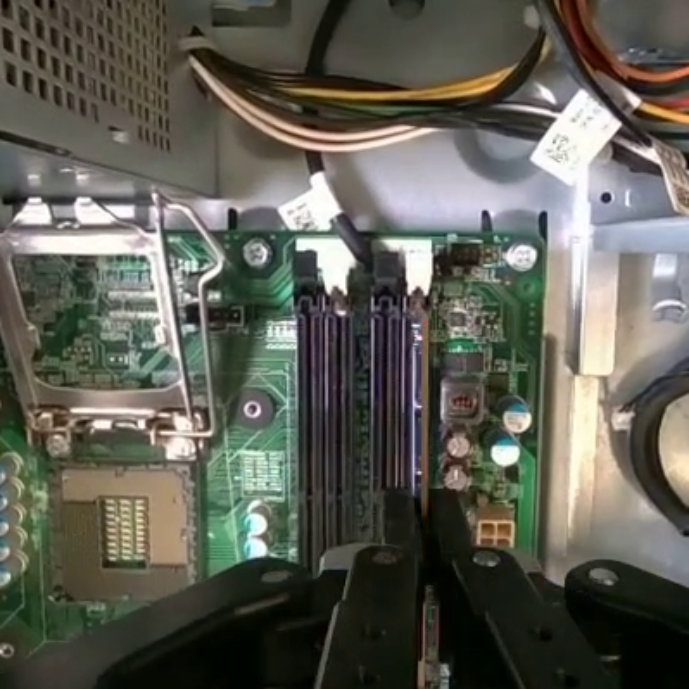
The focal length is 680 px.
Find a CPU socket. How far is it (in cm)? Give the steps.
Location: (121, 524)
Edge pixels: (54, 533), (194, 533)
Size in pixels = 194 - 54 = 140 px
True size: about 4.0 cm
Depth = focal length * true size / size in pixels = 680 * 4.0 / 140 = 19.4 cm
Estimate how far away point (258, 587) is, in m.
0.105
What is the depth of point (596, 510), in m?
0.207
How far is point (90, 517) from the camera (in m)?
0.192
